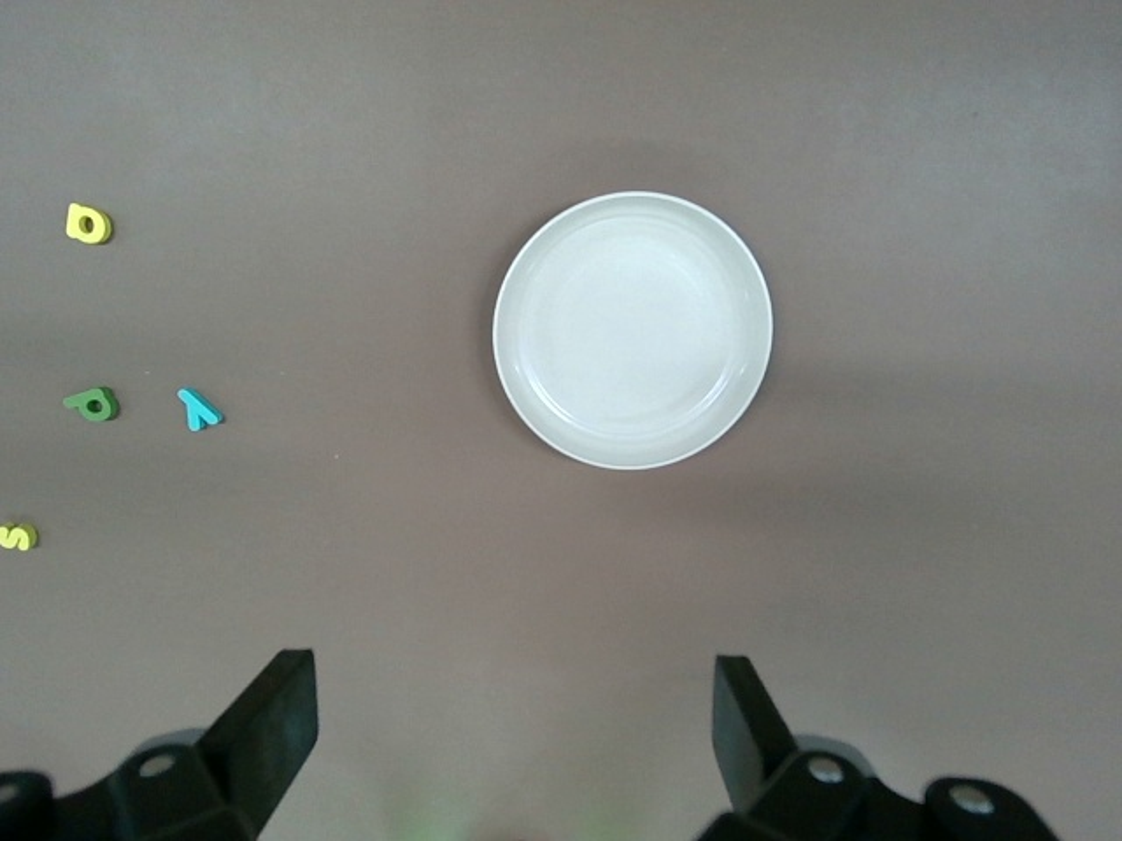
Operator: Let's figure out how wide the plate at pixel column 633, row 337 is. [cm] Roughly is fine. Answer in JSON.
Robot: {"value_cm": 20}
